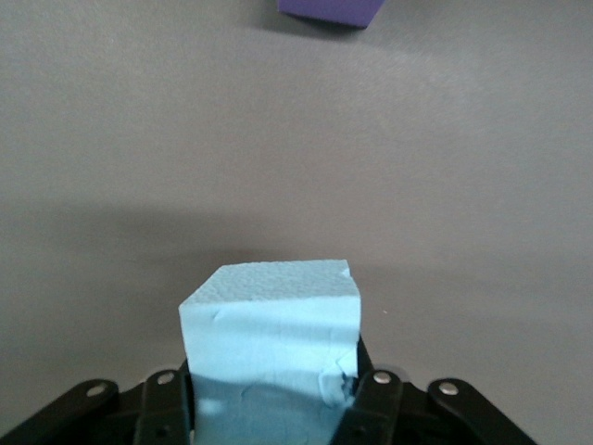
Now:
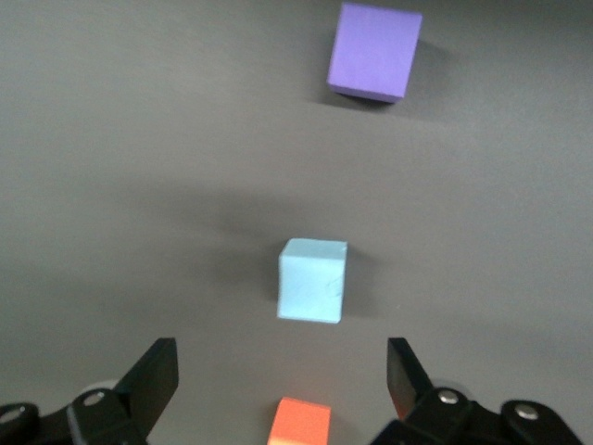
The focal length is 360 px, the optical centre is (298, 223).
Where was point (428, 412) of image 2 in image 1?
on the gripper
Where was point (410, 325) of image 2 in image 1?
[403, 334]
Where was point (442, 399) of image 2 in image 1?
on the gripper
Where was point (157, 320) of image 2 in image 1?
[38, 371]
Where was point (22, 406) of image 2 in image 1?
on the gripper
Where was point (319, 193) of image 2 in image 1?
[270, 161]
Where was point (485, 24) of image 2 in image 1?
out of view
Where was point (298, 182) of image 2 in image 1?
[239, 146]
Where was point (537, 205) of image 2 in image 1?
[552, 159]
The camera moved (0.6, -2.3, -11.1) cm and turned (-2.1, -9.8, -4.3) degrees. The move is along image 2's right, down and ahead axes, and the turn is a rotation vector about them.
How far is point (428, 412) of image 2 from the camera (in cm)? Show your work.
Match in image 1: it moves with the camera, so can't triangulate
Depth ~ 10.0 cm
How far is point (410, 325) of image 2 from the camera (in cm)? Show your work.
Match in image 1: (403, 334)
Lens distortion: small
With the camera's turn undone = (403, 334) rotated by (2.1, 9.8, 4.3) degrees = (463, 337)
Shift in x = 463 - 410 = 53 px
Pixels from centre = 463 - 298 = 165 px
Depth = (focal length * move right - pixels from centre * move ahead) / shift = (360 * 0.6 - 165 * (-11.1)) / 53 = (216 - (-1831.5)) / 53 = 2047.5 / 53 = 38.6 cm
